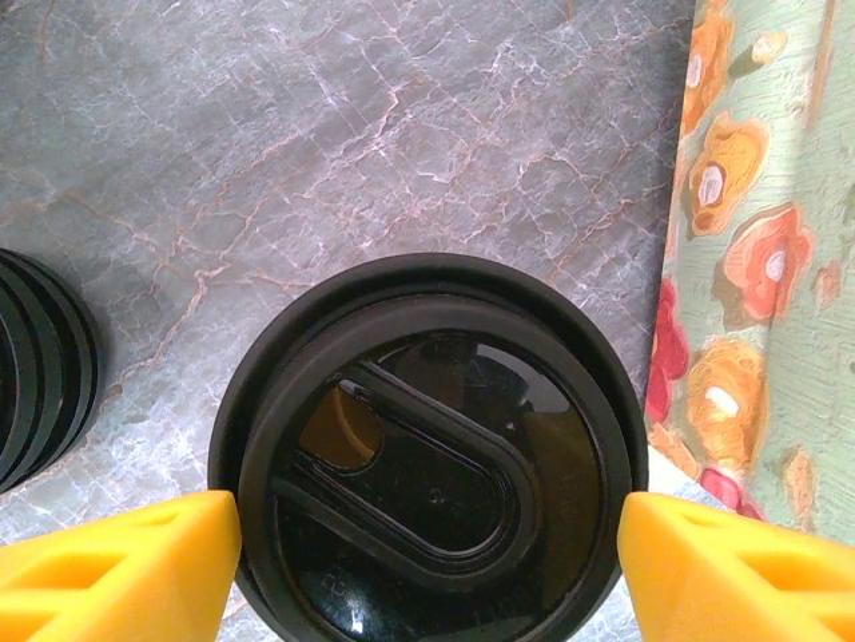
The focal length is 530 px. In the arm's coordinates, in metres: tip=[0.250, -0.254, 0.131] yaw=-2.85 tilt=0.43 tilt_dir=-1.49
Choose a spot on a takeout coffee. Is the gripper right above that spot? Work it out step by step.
Takeout coffee: pixel (428, 462)
Going straight down, the gripper lands at: (426, 509)
Error right in the image ≈ 0.000 m
Error up in the image ≈ 0.008 m
Image right, in the arm's axes = (cos(yaw), sin(yaw)) = (cos(-2.85), sin(-2.85)) = (-0.958, -0.287)
Image up, in the arm's axes = (-sin(yaw), cos(yaw)) = (0.287, -0.958)
Move = error right × image right + error up × image up = 0.000 × (-0.958, -0.287) + 0.008 × (0.287, -0.958) = (0.002, -0.008) m
Goal = tip + move = (0.250, -0.254) + (0.002, -0.008) = (0.252, -0.262) m
Length of the move = √(0.002² + (-0.008)²) = 0.008 m
Lined up (within 0.02 m)? 0.008 < 0.02, so yes
